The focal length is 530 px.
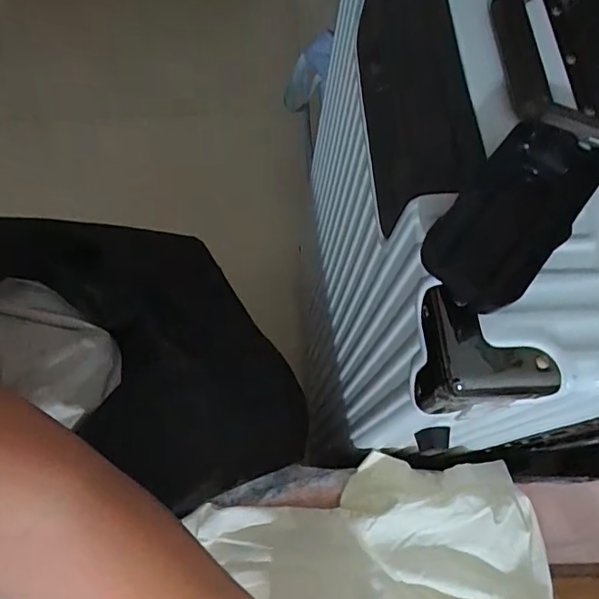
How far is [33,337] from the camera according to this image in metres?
0.40

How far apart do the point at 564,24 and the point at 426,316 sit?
0.744 feet

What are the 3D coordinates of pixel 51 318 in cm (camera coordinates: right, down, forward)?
(-19.9, 1.5, 42.0)

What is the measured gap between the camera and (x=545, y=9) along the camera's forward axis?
0.35 m

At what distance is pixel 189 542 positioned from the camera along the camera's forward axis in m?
0.28

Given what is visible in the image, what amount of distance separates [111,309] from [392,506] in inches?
10.98

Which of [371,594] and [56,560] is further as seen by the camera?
[371,594]

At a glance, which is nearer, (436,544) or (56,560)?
(56,560)

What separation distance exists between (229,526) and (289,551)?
56mm

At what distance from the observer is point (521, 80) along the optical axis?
0.31m

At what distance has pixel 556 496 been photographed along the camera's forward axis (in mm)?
481

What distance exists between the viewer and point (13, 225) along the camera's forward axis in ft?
1.54

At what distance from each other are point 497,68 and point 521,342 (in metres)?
0.18

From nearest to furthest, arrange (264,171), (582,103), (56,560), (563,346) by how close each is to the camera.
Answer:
(56,560)
(563,346)
(582,103)
(264,171)

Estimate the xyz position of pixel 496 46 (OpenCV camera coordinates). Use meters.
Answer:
(0.126, -0.161, 0.336)

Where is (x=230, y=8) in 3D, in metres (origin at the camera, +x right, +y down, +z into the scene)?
(-0.068, -0.284, 0.511)

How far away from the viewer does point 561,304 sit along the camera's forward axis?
10.57 inches

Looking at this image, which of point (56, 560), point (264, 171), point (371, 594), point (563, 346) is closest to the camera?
point (56, 560)

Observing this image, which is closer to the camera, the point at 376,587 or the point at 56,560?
the point at 56,560

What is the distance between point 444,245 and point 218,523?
0.32 metres

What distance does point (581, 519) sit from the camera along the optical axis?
471mm

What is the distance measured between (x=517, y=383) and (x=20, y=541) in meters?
0.24

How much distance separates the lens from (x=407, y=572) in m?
0.41
